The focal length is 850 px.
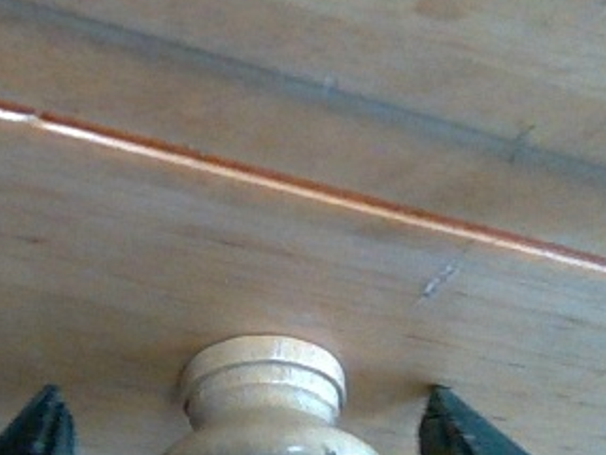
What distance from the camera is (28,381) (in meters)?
0.10

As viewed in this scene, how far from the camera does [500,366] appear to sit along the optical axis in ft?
0.33

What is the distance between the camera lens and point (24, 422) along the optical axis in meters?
0.09

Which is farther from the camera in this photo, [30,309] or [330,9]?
[30,309]

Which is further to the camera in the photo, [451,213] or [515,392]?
[515,392]

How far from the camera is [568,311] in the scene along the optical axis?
0.09m

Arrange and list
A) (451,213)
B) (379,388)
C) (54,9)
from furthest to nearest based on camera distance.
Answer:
1. (379,388)
2. (451,213)
3. (54,9)

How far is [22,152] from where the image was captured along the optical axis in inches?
2.70

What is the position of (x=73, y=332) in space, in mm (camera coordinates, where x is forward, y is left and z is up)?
(89, 25, -11)

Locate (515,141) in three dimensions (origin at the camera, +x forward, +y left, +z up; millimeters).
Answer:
(73, -17, 7)

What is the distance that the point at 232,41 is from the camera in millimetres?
62

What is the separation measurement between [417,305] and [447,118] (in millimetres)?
26

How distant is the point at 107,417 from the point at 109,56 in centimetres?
5.6

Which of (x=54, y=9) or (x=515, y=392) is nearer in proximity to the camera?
(x=54, y=9)

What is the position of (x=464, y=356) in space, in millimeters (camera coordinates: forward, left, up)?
(98, -17, -14)

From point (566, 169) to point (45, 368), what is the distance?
2.31 inches

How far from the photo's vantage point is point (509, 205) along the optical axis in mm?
79

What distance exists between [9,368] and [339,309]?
0.04 m

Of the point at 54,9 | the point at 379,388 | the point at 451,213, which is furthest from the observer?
the point at 379,388

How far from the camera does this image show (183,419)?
104 millimetres

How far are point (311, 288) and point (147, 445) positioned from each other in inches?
1.52

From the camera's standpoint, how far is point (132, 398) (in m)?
0.10
